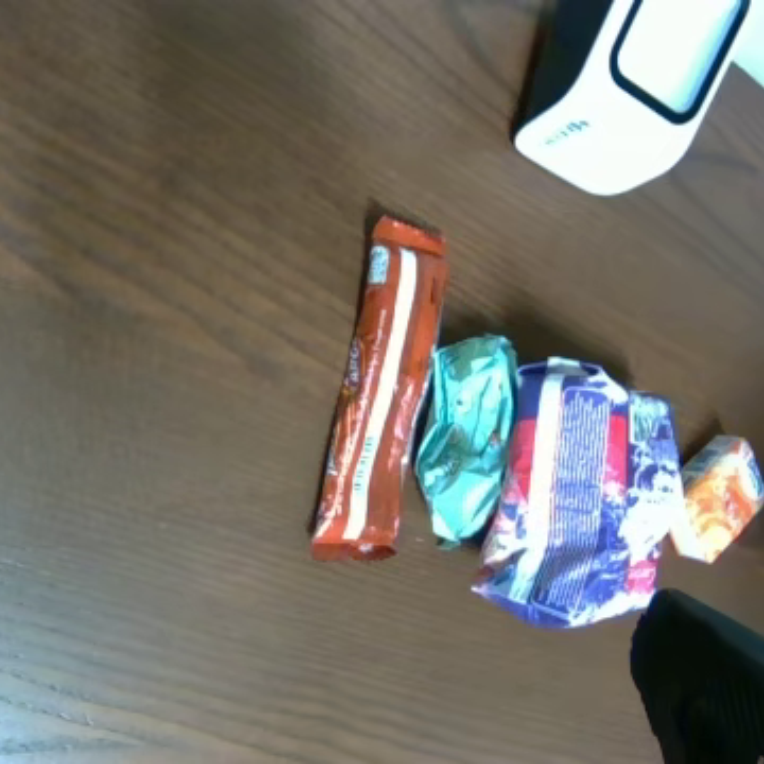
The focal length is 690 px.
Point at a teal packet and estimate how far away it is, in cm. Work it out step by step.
Pixel: (463, 444)
Edge pixels: (447, 544), (482, 335)
Size in the image = √((482 - 447)² + (544 - 335)²) = 212 px
True size ≈ 11.4 cm
Depth = focal length × true size / size in the image = 690 × 11.4 / 212 = 37.1 cm
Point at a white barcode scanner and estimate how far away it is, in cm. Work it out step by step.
Pixel: (633, 62)
Edge pixels: (544, 49), (705, 110)
Size in the image = √((705 - 544)² + (110 - 49)²) = 172 px
True size ≈ 9.5 cm
Depth = focal length × true size / size in the image = 690 × 9.5 / 172 = 38.1 cm
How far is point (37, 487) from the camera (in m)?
0.297
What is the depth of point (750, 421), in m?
0.499
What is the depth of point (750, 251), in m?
0.502
